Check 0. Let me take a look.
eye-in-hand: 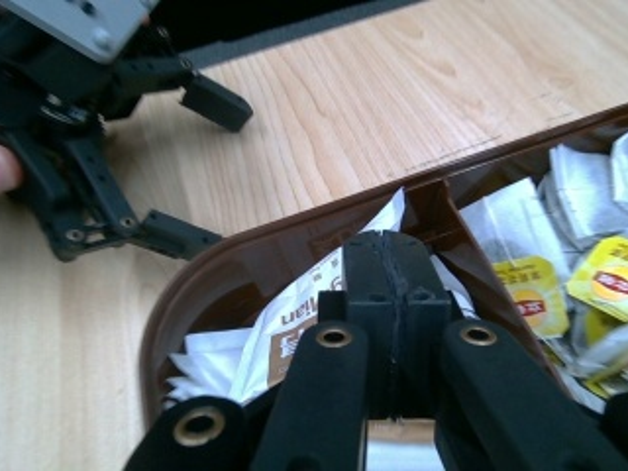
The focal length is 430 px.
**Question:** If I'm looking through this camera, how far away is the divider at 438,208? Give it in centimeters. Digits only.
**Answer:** 18.0

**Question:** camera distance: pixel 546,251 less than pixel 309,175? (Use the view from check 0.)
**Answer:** Yes.

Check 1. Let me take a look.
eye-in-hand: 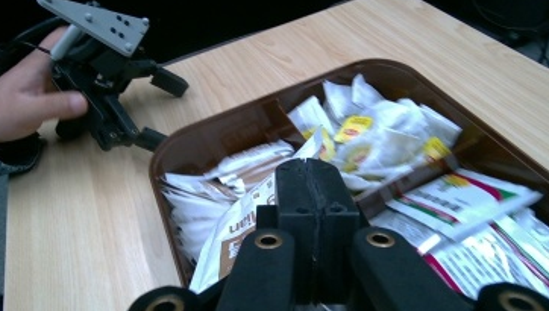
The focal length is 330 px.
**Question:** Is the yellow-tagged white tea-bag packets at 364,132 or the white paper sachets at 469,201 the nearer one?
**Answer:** white paper sachets

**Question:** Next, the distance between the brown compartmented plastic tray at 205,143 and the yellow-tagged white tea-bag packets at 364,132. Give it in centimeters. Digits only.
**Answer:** 14.1

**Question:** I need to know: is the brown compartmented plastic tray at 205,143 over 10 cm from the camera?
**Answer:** Yes.

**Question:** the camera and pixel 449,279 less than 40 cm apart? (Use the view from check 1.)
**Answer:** Yes.

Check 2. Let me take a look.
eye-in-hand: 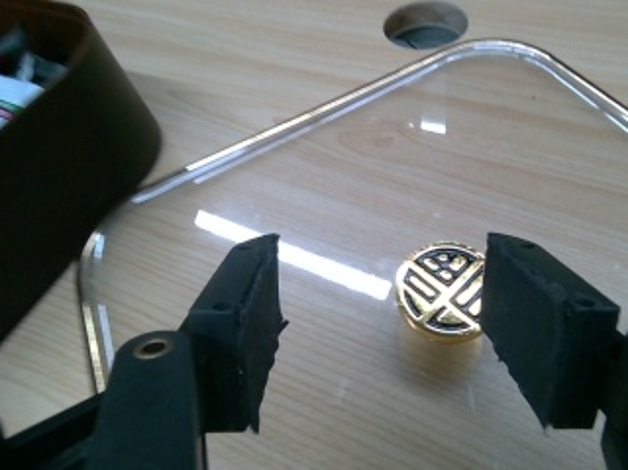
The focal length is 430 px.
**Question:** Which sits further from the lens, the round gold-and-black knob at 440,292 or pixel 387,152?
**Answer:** pixel 387,152

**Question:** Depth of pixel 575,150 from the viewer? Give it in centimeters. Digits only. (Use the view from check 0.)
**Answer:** 17.6

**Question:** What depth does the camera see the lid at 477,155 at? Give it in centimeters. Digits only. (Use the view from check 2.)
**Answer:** 19.1

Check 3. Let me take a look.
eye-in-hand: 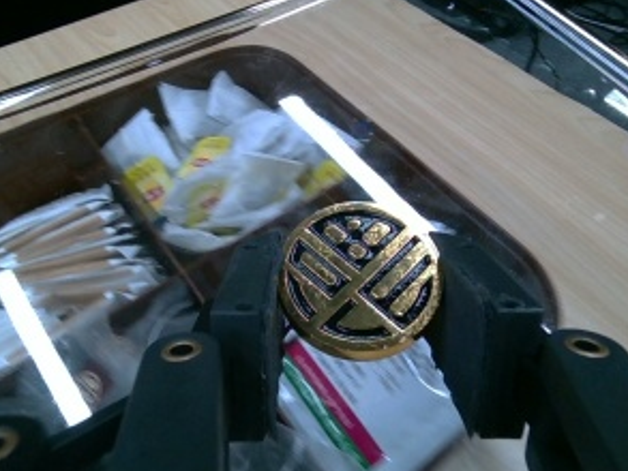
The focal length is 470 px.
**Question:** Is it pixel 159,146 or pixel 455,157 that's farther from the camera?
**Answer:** pixel 455,157

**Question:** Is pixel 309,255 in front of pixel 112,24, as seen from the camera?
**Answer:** Yes.

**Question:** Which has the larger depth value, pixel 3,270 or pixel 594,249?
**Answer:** pixel 594,249

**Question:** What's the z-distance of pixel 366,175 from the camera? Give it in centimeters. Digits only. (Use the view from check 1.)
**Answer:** 25.7

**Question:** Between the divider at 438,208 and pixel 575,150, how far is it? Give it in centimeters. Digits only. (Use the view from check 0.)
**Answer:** 6.5

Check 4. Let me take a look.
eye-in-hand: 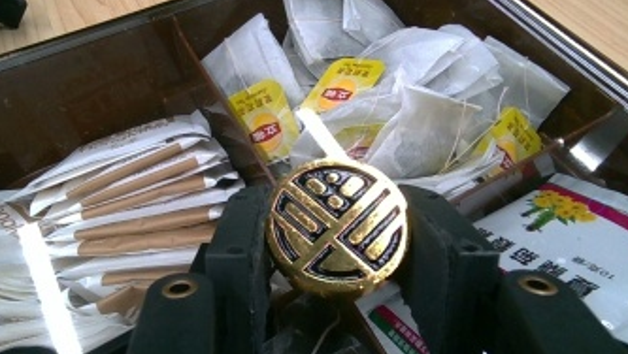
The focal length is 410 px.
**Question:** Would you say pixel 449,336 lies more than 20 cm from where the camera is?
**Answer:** No.

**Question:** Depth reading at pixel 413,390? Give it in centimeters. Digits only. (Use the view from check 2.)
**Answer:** 14.4

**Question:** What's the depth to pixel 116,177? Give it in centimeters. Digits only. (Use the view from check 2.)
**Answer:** 20.8

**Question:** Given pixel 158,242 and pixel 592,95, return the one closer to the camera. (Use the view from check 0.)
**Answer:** pixel 158,242

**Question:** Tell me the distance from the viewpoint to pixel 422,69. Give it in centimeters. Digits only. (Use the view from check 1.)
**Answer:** 40.7

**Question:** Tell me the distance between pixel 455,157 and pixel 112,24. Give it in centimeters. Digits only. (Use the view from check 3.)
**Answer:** 32.7

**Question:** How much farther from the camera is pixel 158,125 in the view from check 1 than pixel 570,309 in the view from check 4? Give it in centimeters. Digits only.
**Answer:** 32.1

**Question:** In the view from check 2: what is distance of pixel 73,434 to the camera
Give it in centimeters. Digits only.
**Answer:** 6.4

